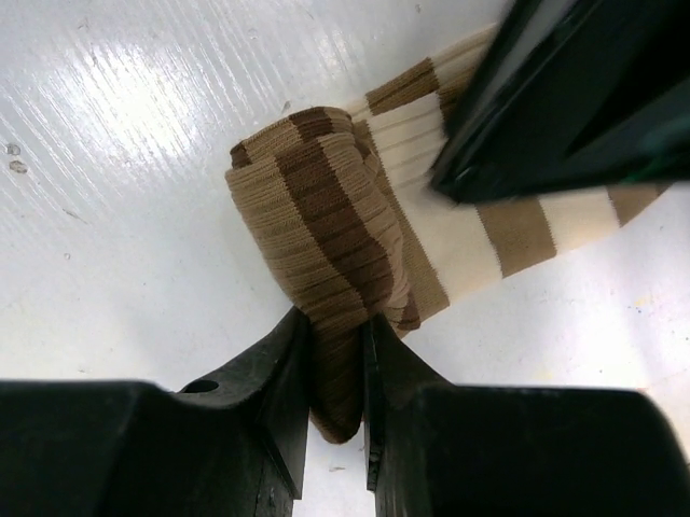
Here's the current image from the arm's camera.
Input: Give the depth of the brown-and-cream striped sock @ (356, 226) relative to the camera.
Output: about 11.9 centimetres
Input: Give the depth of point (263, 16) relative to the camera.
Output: about 12.5 centimetres
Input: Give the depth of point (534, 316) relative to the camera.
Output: about 17.2 centimetres
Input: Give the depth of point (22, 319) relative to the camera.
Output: about 14.2 centimetres
